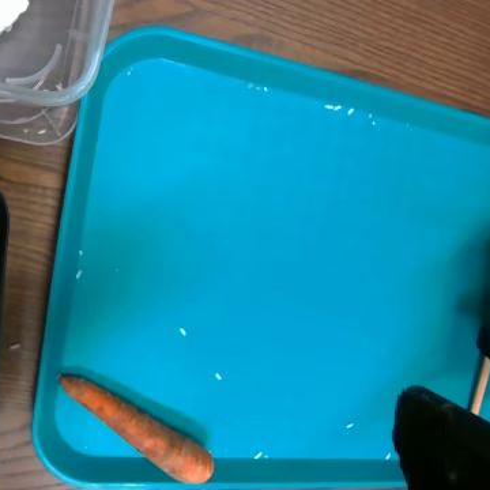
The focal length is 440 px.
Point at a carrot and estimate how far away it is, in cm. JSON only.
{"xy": [177, 455], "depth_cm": 29.8}
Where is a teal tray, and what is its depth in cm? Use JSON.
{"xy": [296, 199], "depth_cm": 31.8}
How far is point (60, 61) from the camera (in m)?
0.261
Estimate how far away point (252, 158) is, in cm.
30.6
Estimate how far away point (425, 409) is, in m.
0.085
